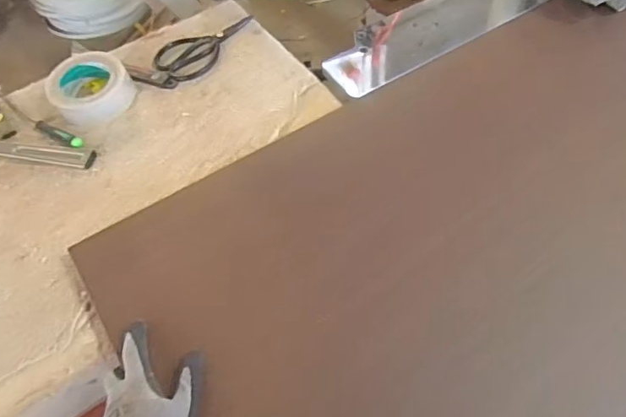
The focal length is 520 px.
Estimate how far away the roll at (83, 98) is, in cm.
83.2
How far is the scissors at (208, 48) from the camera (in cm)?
92.6
